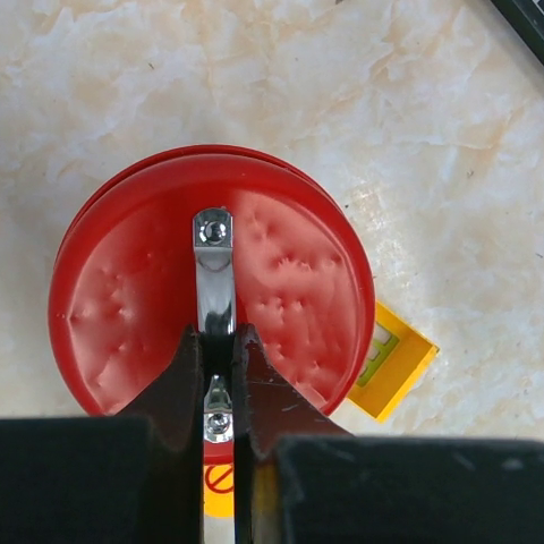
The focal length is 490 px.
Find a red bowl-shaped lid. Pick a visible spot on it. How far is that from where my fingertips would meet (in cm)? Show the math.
Where the fingertips would meet: at (224, 336), depth ≈ 14.9 cm
Red bowl-shaped lid: at (125, 272), depth ≈ 14.4 cm
Forward = object depth − fingertip depth = 14.4 − 14.9 = -0.5 cm
Right of the fingertips ≈ -2.9 cm
Down from the fingertips ≈ -1.9 cm
Straight-line distance = √(forward² + right² + down²) = √((-0.5)² + (-2.9)² + (-1.9)²) = 3.5 cm
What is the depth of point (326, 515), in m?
0.04
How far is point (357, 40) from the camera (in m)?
0.32
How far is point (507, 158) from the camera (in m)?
0.34
